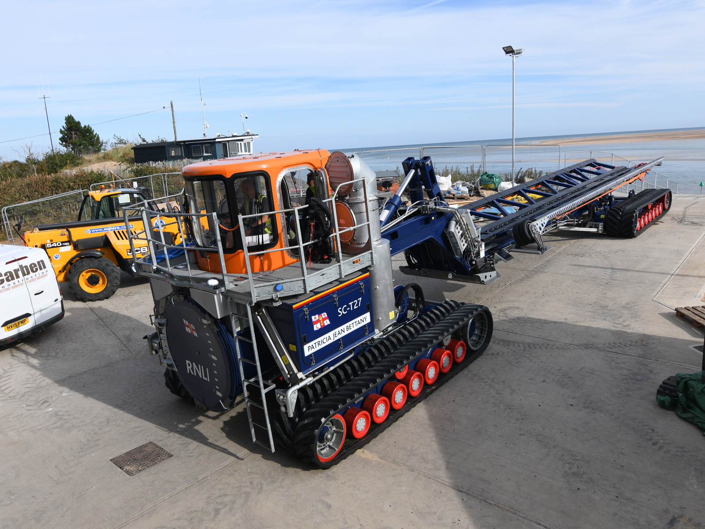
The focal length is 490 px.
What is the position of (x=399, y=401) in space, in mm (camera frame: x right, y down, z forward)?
(620, 1797, 6497)

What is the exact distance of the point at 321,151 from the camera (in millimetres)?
6220

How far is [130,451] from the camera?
613 cm

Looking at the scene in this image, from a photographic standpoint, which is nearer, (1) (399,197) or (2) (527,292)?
(1) (399,197)

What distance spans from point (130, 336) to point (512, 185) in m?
17.6

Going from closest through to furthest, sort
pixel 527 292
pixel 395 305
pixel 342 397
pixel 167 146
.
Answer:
pixel 342 397 → pixel 395 305 → pixel 527 292 → pixel 167 146

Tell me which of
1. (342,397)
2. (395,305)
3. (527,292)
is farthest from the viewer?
(527,292)

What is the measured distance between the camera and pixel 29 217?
65.5ft

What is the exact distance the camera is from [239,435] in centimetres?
635

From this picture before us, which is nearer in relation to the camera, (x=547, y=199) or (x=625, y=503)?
(x=625, y=503)

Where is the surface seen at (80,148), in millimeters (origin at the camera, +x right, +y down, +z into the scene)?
(-22379, -9571, 40454)

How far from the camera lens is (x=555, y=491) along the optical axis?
16.2 feet

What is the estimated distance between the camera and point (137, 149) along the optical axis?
2894 cm

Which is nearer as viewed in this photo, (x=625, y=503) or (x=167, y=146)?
(x=625, y=503)

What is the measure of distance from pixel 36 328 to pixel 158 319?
456 cm

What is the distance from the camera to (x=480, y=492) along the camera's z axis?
5.01 meters

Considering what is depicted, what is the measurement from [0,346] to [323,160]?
8.01 m

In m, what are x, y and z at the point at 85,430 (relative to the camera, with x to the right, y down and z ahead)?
(-3.64, 2.26, 6.69)

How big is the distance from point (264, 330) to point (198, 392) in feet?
5.17

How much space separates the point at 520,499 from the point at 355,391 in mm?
2046

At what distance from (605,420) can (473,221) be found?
13.6 feet

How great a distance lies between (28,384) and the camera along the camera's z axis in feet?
26.7

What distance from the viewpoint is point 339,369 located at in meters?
6.19
